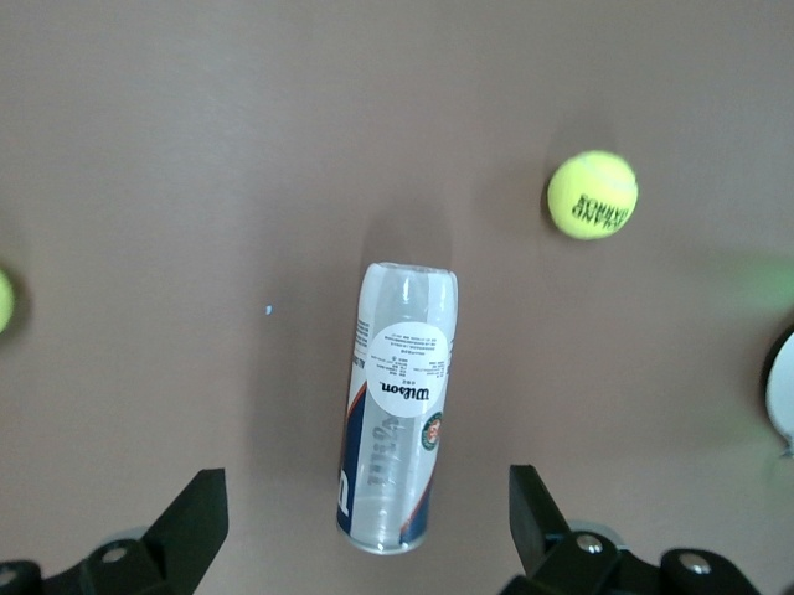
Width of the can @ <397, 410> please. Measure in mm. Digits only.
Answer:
71
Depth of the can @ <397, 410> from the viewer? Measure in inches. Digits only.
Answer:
13.5
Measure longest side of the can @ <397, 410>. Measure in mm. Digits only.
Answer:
214
